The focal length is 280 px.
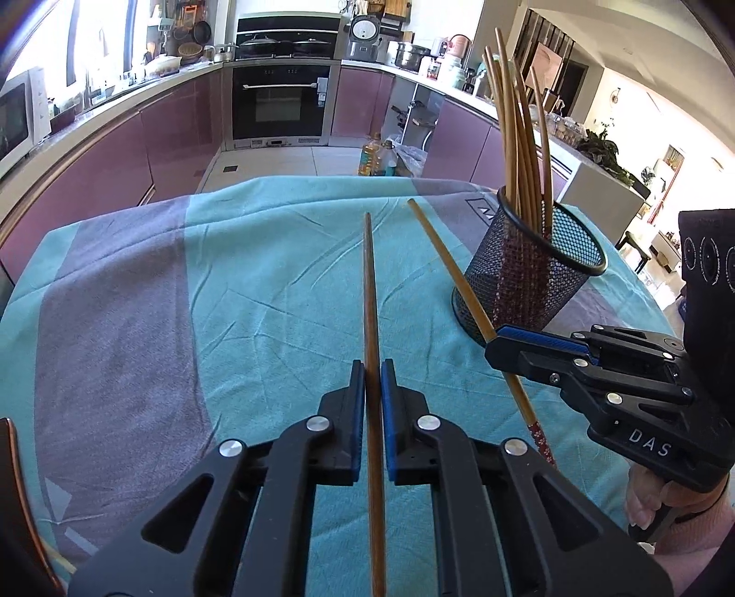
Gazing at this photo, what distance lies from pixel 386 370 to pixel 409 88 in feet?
6.286

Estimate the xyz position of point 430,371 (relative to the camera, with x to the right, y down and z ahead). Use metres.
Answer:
(0.038, 0.047, 0.174)

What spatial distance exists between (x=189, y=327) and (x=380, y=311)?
5.19 inches

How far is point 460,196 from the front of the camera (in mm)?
332

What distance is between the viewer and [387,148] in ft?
5.216

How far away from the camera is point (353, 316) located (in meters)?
0.191

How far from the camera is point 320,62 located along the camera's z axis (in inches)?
60.74

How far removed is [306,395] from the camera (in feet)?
0.490

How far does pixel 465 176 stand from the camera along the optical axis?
105.9cm

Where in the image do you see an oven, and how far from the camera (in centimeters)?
(280,101), 172.3 centimeters

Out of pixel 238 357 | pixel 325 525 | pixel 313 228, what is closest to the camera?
pixel 325 525

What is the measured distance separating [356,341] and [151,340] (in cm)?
14.0

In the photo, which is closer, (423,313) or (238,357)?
(238,357)

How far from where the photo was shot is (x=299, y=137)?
2.016 meters

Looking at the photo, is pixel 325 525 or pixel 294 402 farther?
pixel 294 402

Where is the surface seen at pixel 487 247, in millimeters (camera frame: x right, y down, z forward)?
(77, -33, 174)

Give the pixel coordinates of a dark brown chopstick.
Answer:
[370, 284]

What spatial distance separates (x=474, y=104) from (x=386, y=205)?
3.199 feet

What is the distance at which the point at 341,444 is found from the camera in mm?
74
